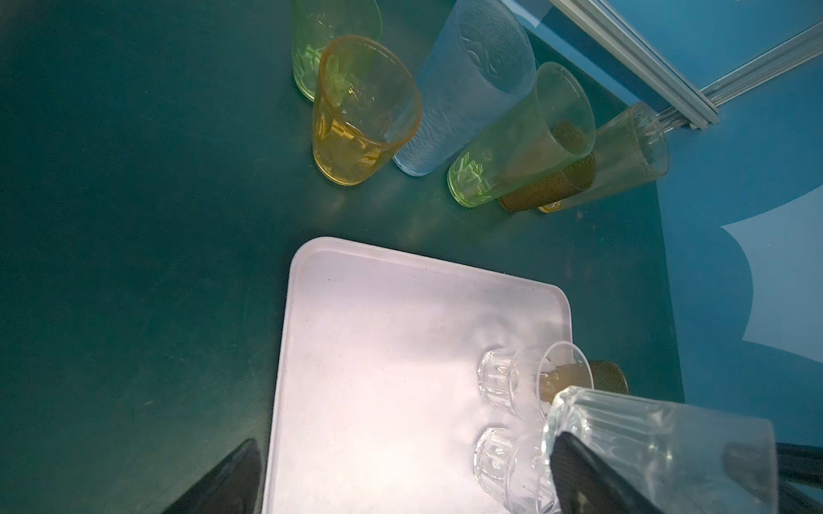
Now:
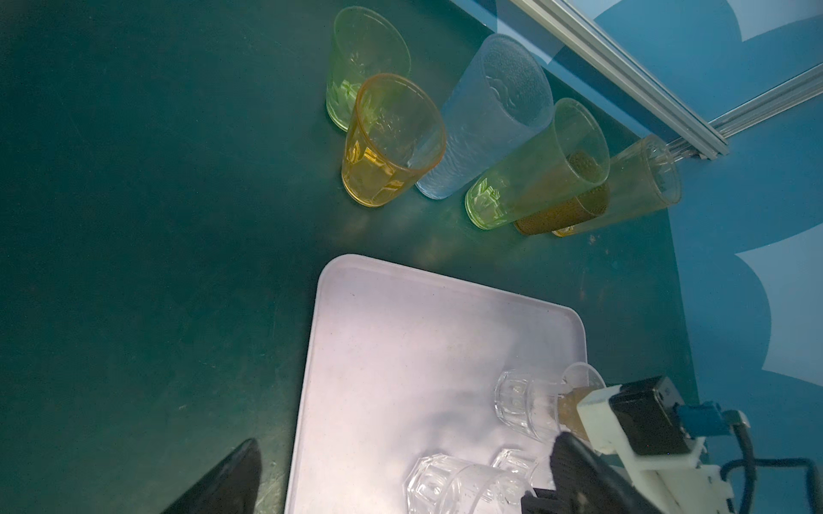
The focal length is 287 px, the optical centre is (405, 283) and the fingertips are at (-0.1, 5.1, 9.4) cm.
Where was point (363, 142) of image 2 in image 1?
[329, 114]
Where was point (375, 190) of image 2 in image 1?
[348, 167]
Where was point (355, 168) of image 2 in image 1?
[325, 144]
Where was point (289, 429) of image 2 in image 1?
[266, 420]
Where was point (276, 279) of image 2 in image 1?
[245, 265]
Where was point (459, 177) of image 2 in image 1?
[439, 151]
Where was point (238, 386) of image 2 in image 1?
[209, 379]
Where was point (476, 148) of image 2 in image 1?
[454, 119]
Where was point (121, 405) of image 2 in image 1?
[80, 405]
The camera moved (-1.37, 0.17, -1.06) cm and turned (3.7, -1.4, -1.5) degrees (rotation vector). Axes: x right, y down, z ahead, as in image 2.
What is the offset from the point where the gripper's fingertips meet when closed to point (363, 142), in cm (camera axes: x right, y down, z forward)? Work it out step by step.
Match in image 1: (329, 114)
Lens distortion: small
Corrected for the turn = (329, 114) rotated by (-3.7, 1.4, 1.5) degrees = (343, 137)
Disparity in x = 343 - 363 = -20 px
Pixels from centre = 343 - 405 = -62 px
Depth = (focal length × move right - pixels from centre × move ahead) / disparity = (287 × (-1.37) - (-62) × (-1.06)) / (-20) = (-393.19 - 65.72) / (-20) = -458.91 / (-20) = 22.9 cm
Right of the camera ≈ -3.4 cm
Down from the camera ≈ -10.5 cm
Offset = (right, down, depth) - fingertips = (-3.4, -10.5, 22.9) - (-0.1, 5.1, 9.4) = (-3.3, -15.6, 13.5) cm
If I closed now, would that point be between the fingertips? no
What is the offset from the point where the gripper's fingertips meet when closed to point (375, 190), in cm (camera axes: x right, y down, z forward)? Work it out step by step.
Match in image 1: (348, 167)
Lens distortion: small
Corrected for the turn = (348, 167) rotated by (-3.7, 1.4, 1.5) degrees = (359, 187)
Disparity in x = 359 - 375 = -16 px
Pixels from centre = 359 - 405 = -46 px
Depth = (focal length × move right - pixels from centre × move ahead) / disparity = (287 × (-1.37) - (-46) × (-1.06)) / (-16) = (-393.19 - 48.76) / (-16) = -441.95 / (-16) = 27.6 cm
Right of the camera ≈ -2.9 cm
Down from the camera ≈ -8.4 cm
Offset = (right, down, depth) - fingertips = (-2.9, -8.4, 27.6) - (-0.1, 5.1, 9.4) = (-2.8, -13.5, 18.2) cm
If I closed now, would that point be between the fingertips? no
